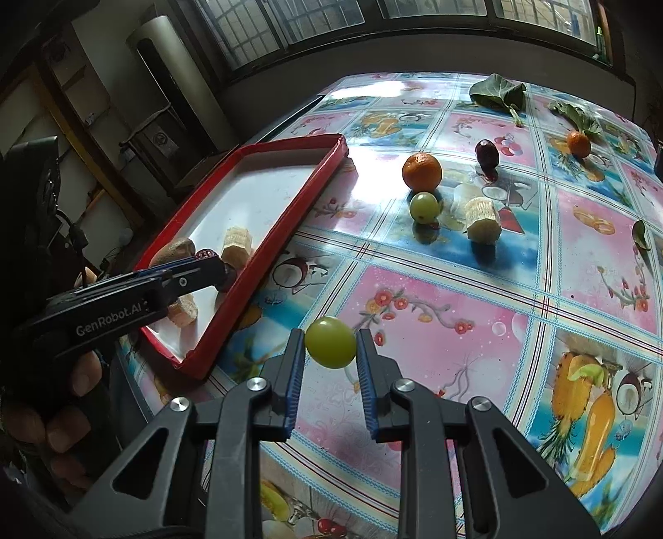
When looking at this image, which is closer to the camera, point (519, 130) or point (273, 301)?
point (273, 301)

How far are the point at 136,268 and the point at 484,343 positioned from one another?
1.225 feet

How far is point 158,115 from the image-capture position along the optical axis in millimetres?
1139

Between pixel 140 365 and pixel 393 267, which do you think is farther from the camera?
pixel 140 365

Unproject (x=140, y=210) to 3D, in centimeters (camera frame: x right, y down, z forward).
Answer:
(-146.7, -48.9, 154.2)

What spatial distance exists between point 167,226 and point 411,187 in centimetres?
31.0

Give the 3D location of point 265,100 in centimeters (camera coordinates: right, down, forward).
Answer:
(-43.8, -119.0, 143.1)

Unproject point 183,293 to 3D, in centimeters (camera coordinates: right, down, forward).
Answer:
(-8.9, 1.3, 13.8)

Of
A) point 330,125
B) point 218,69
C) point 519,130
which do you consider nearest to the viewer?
point 519,130

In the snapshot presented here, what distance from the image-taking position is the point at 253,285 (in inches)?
7.76

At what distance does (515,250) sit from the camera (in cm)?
15.1

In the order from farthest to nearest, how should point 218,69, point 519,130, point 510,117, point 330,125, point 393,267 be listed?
point 218,69 > point 330,125 > point 510,117 > point 519,130 > point 393,267

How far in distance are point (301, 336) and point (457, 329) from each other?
0.311ft

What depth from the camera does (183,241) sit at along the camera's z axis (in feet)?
0.79

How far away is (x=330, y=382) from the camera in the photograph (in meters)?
0.15

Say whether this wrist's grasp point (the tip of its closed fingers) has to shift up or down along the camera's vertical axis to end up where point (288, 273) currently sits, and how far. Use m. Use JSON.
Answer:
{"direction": "up", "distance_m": 0.037}

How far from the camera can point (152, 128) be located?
1.14m

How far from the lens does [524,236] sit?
0.15m

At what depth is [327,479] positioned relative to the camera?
0.355 feet

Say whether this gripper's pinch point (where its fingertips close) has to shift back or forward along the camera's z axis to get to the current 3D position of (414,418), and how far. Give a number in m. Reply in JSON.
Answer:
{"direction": "back", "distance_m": 0.069}

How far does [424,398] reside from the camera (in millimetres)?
67

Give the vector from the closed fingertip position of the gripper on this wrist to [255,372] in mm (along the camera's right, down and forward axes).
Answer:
(-53, 33, 37)

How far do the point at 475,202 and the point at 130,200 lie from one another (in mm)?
2126

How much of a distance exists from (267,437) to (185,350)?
0.17 m

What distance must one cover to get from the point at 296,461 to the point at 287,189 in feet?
0.87

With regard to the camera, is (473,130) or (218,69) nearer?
(473,130)

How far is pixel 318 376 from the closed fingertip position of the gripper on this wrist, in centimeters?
3.6
